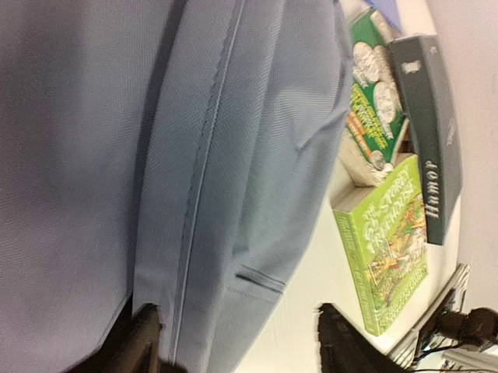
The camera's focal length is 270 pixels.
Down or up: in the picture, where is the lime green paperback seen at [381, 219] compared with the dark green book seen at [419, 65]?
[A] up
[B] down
[B]
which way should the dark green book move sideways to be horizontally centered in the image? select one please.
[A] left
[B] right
[A]
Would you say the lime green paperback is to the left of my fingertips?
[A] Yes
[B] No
[B]
